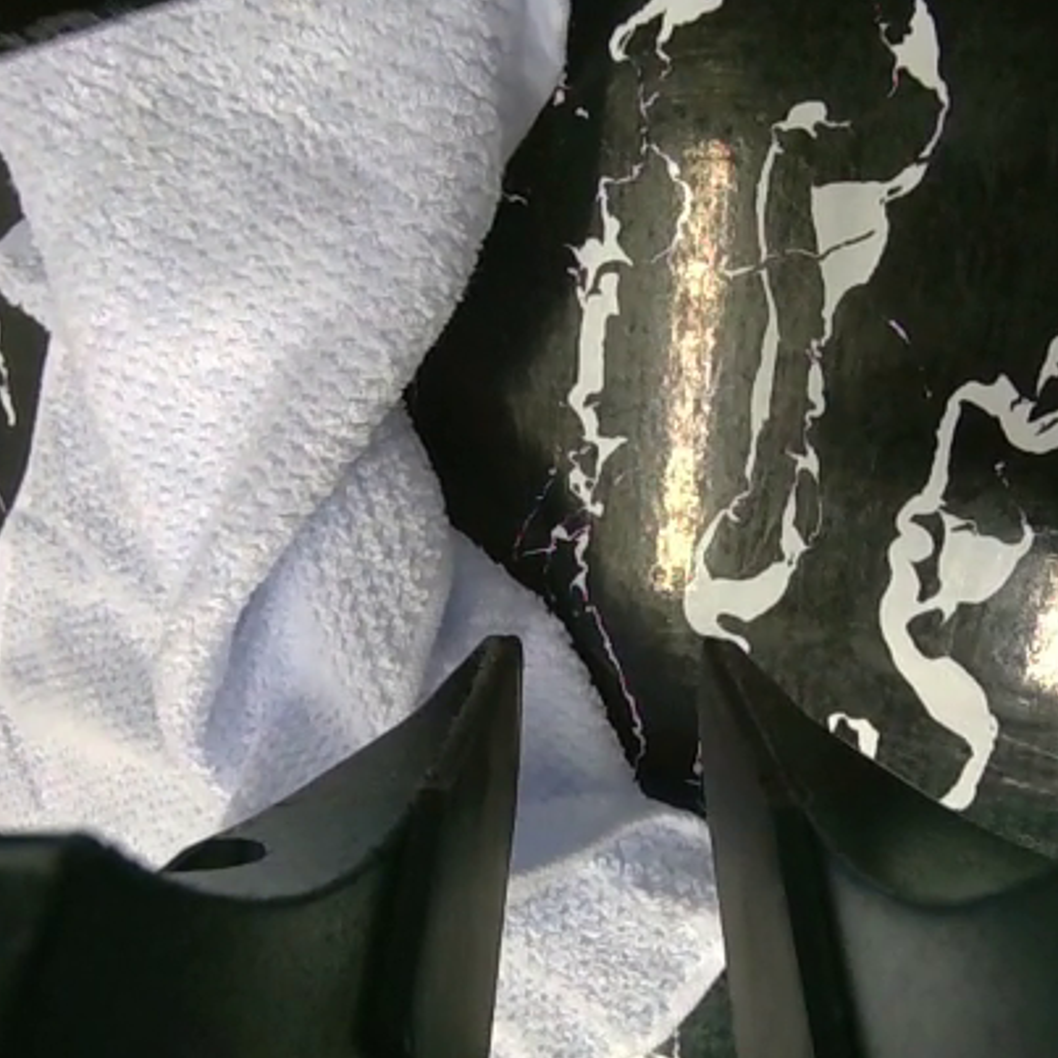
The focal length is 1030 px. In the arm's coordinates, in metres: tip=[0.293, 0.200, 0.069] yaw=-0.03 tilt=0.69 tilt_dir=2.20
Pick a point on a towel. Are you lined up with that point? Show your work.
Towel: at (255, 164)
Spot straight below the gripper: (751, 534)
Offset right in the image ≈ -0.075 m
Offset up in the image ≈ 0.069 m
Image right, in the arm's axes = (cos(yaw), sin(yaw)) = (cos(-0.03), sin(-0.03)) = (1.000, -0.030)
Image up, in the arm's axes = (-sin(yaw), cos(yaw)) = (0.030, 1.000)
Move = offset right × image right + offset up × image up = -0.075 × (1.000, -0.030) + 0.069 × (0.030, 1.000) = (-0.073, 0.071) m
Goal = tip + move = (0.293, 0.200) + (-0.073, 0.071) = (0.220, 0.271) m
Distance to move = √((-0.073)² + 0.071²) = 0.102 m
Lined up (within 0.02 m)? 0.102 ≥ 0.02, so no
